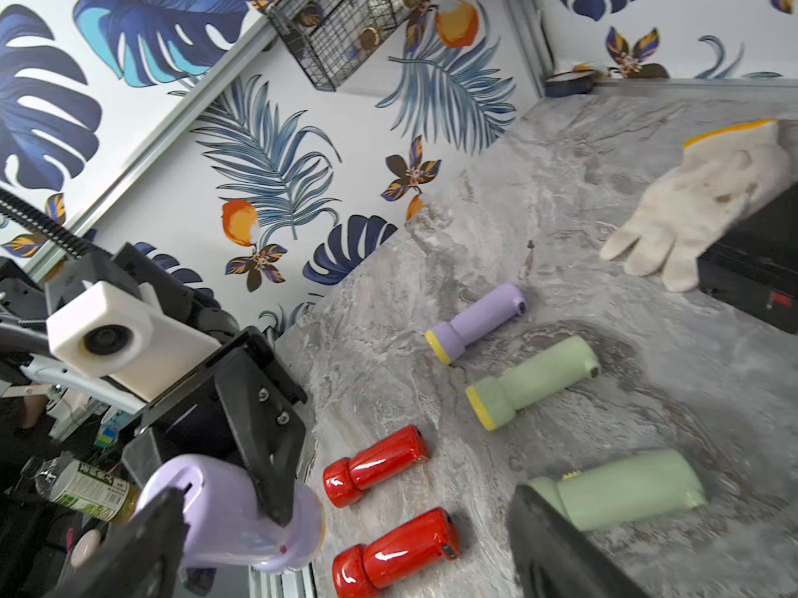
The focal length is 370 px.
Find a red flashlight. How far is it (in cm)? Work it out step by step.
Location: (425, 542)
Edges: (335, 588), (454, 526)
Apparent span = sqrt((454 - 335)^2 + (588 - 526)^2) = 134 px
Real span: about 12.7 cm
Depth = focal length * real span / apparent span = 370 * 12.7 / 134 = 35.1 cm
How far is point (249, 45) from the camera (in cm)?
57.4
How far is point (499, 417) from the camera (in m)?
0.361
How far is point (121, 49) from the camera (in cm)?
55.7
